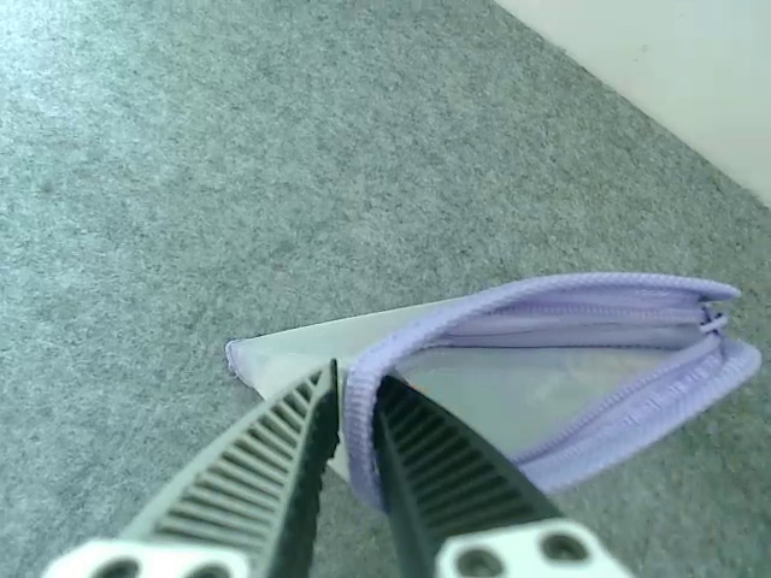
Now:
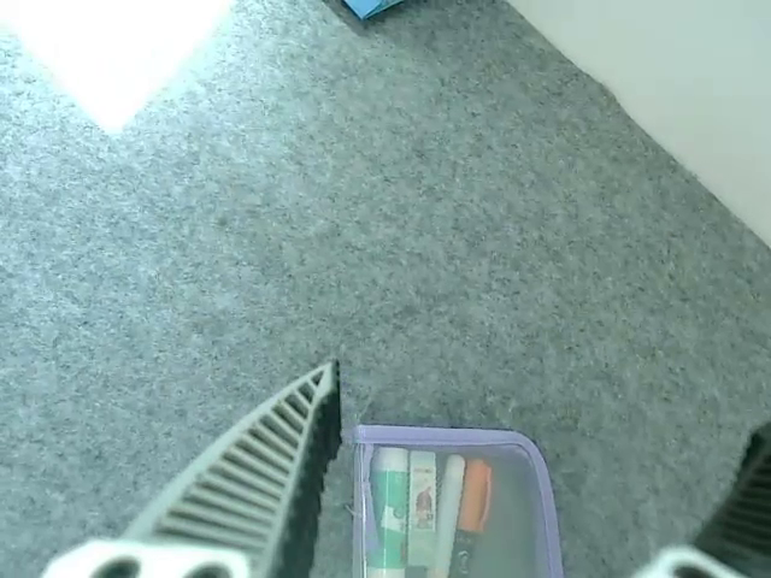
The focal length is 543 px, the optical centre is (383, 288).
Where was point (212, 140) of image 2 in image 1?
[12, 94]
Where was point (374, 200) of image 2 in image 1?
[224, 133]
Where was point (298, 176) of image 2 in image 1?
[128, 120]
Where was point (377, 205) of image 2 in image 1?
[229, 138]
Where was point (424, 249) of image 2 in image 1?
[291, 177]
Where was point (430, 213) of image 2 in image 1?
[291, 137]
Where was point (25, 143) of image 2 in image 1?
out of view
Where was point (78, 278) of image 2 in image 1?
out of view
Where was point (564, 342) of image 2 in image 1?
[456, 246]
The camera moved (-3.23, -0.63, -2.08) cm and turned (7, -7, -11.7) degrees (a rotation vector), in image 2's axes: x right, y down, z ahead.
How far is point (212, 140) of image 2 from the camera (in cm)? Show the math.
Match in image 1: (12, 94)
Lens distortion: small
Without the rotation = (12, 94) rotated by (-7, 7, 11.7) degrees = (149, 119)
Parallax in x = 149 − 212 = -63 px
Pixels from centre = 149 − 383 = -234 px
Depth = (focal length × move right − pixels from centre × move ahead) ÷ parallax = (543 × (-3.23) − (-234) × (-2.08)) ÷ (-63) = (-1753.89 − 486.72) ÷ (-63) = -2240.61 ÷ (-63) = 35.6 cm
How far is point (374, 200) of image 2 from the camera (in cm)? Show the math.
Match in image 1: (224, 133)
Lens distortion: small
Without the rotation = (224, 133) rotated by (-7, 7, 11.7) degrees = (323, 184)
Parallax in x = 323 − 374 = -51 px
Pixels from centre = 323 − 383 = -60 px
Depth = (focal length × move right − pixels from centre × move ahead) ÷ parallax = (543 × (-3.23) − (-60) × (-2.08)) ÷ (-51) = (-1753.89 − 124.8) ÷ (-51) = -1878.69 ÷ (-51) = 36.8 cm
